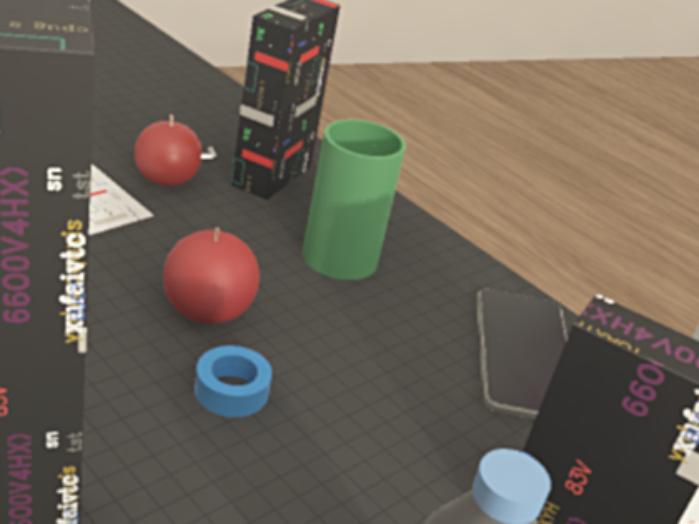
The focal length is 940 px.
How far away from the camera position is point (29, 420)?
1.419 ft

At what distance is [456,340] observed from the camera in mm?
742

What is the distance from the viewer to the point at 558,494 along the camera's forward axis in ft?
1.78

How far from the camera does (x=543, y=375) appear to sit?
711 mm

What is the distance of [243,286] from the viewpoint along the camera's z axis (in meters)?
0.67

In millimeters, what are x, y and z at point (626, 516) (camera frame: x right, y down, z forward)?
(154, 141, 524)

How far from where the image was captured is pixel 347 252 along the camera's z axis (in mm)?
767

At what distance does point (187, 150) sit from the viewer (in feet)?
2.71

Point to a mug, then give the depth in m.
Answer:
[351, 198], 0.740 m

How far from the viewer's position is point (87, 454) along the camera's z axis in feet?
1.89
